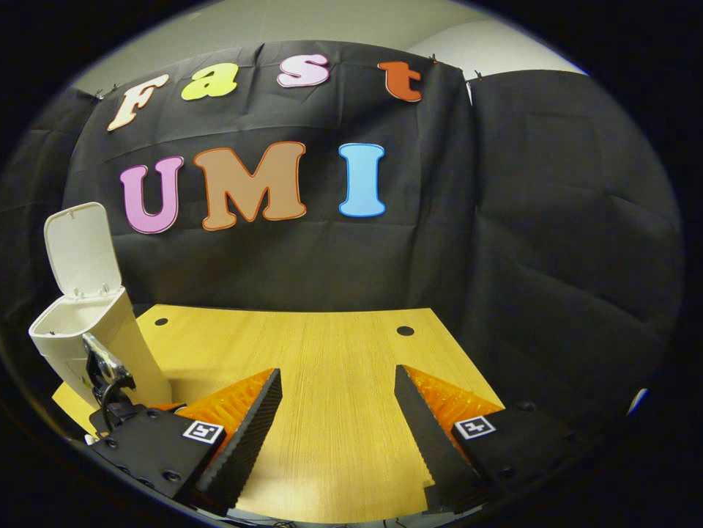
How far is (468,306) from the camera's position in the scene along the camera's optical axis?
87.9 cm

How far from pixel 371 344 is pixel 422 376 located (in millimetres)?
527

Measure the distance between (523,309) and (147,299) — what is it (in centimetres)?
139.6

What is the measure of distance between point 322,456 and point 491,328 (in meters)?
0.758

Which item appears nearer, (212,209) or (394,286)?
(212,209)

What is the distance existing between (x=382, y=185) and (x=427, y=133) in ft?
1.000

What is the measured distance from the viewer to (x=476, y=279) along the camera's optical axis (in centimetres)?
84.6

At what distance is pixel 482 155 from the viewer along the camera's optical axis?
76.1 cm

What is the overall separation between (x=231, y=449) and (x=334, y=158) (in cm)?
80.7

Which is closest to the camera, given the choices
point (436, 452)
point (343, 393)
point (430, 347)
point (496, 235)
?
point (436, 452)

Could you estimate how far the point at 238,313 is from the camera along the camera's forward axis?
2.440 ft

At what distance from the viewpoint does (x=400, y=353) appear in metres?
0.580

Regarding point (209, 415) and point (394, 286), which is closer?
point (209, 415)

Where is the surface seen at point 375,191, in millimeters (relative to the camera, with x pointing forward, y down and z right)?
(761, -274, 82)

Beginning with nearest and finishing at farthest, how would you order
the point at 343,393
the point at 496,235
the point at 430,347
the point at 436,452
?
the point at 436,452 < the point at 343,393 < the point at 430,347 < the point at 496,235

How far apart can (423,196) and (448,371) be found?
627 mm

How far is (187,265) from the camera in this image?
2.321 feet

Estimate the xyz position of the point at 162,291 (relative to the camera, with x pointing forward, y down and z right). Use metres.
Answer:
(0.706, 0.098, -0.717)

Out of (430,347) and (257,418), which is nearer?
(257,418)

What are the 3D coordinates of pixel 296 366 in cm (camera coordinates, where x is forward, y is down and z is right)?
(50.6, 26.9, -12.7)

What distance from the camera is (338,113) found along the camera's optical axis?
0.672m

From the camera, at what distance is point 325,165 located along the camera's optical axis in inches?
28.06

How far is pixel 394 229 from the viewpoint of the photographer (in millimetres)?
802
